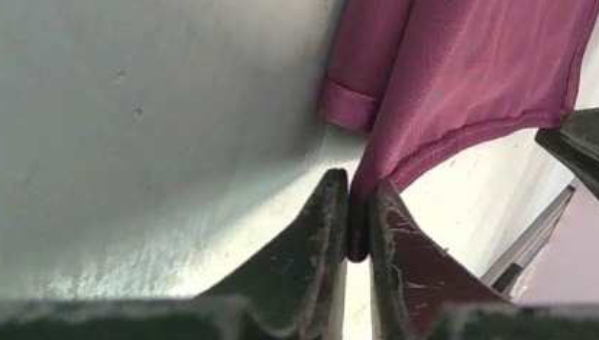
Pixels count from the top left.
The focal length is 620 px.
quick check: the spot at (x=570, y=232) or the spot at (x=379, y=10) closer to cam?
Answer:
the spot at (x=379, y=10)
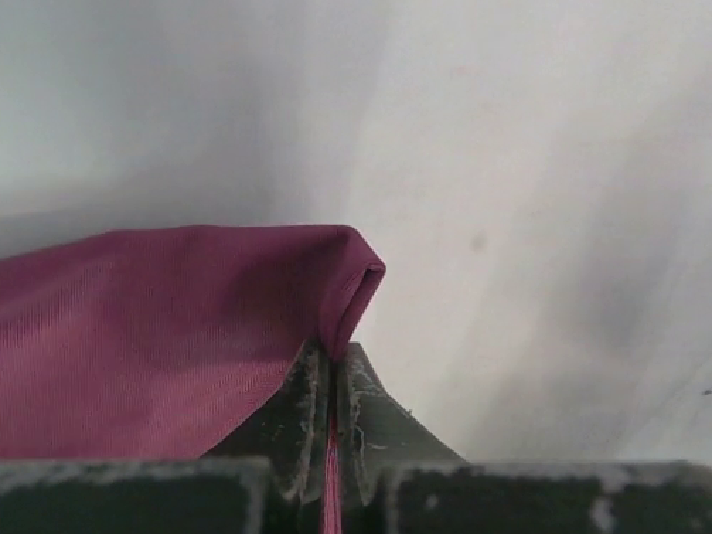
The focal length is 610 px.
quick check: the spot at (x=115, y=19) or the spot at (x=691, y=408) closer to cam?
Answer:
the spot at (x=115, y=19)
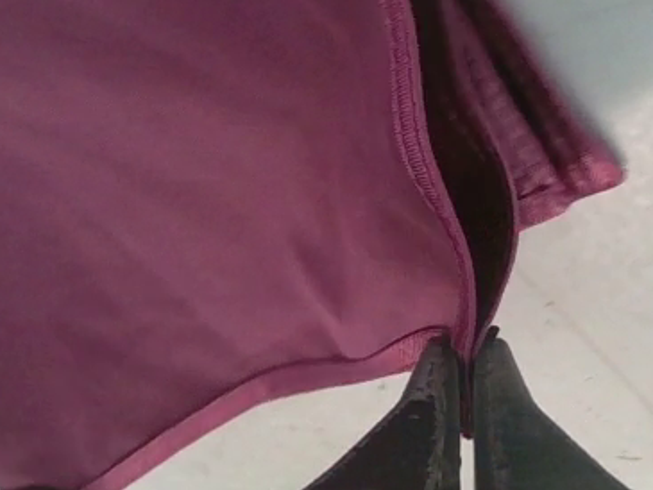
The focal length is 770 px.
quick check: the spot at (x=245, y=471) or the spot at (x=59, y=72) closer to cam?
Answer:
the spot at (x=59, y=72)
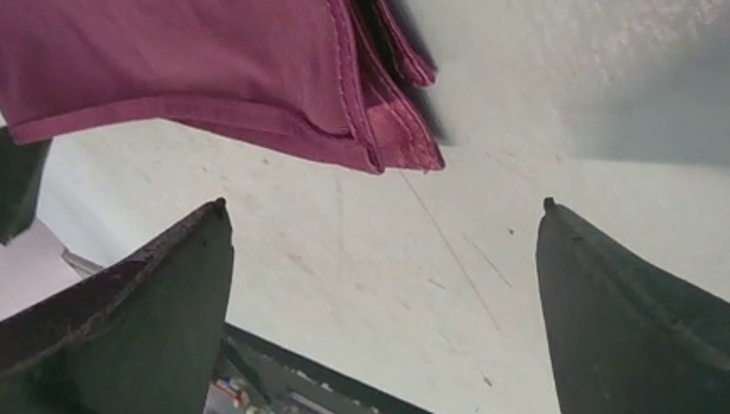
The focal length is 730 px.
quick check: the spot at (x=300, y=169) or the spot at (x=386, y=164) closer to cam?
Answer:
the spot at (x=386, y=164)
